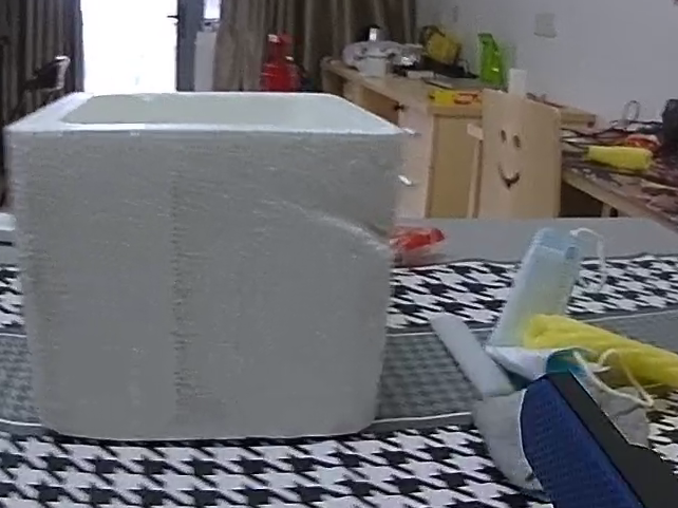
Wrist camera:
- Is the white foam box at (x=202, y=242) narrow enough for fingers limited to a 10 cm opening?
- No
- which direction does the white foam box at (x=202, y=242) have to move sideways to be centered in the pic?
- Right
